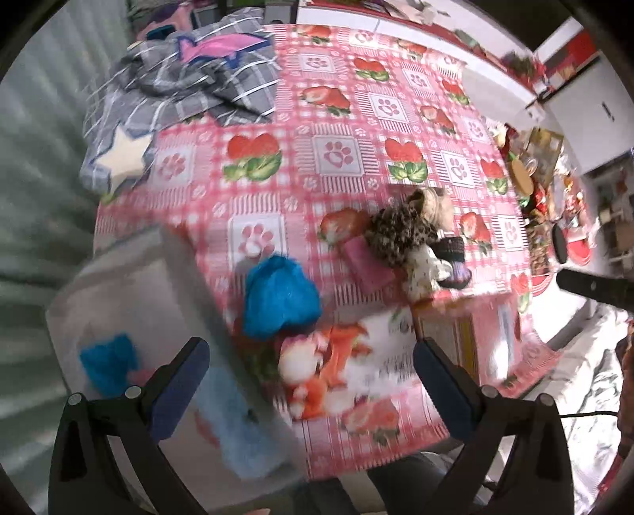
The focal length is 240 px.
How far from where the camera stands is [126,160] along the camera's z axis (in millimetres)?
258

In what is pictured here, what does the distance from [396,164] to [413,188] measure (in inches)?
1.89

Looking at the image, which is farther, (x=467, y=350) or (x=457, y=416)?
(x=467, y=350)

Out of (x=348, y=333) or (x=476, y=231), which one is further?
(x=476, y=231)

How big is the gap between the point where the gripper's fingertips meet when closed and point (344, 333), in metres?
0.11

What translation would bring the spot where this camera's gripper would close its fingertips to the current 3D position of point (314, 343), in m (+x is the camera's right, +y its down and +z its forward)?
(0.003, 0.035, 0.093)

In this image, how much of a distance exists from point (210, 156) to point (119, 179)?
0.15 meters

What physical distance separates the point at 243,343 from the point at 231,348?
4.5cm

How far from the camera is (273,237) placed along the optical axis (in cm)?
29.5

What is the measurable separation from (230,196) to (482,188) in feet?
1.49

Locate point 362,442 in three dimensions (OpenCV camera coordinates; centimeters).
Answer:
(7.0, 23.3, 26.4)

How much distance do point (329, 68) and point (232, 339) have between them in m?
0.51

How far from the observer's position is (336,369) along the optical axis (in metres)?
0.22

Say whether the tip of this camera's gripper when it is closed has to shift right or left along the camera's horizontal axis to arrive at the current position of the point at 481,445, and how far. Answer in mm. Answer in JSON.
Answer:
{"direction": "right", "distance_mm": 46}

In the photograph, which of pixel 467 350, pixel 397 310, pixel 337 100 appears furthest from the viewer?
pixel 337 100

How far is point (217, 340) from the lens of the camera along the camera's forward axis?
0.616 ft

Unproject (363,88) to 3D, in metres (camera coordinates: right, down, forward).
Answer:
(0.101, -0.347, 0.364)

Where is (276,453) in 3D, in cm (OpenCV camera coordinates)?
(-3.3, 17.6, 18.5)

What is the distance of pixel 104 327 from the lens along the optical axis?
21.7cm

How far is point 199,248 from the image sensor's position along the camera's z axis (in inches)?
10.98

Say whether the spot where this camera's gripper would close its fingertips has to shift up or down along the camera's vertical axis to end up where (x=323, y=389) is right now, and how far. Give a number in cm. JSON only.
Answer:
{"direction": "down", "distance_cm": 8.0}

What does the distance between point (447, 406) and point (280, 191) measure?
0.30 meters

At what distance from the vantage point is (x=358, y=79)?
36.7 cm

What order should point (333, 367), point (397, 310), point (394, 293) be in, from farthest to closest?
point (394, 293)
point (397, 310)
point (333, 367)

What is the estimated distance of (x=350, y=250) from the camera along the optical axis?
0.942ft

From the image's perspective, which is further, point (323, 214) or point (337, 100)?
point (337, 100)

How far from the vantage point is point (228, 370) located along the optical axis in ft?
0.58
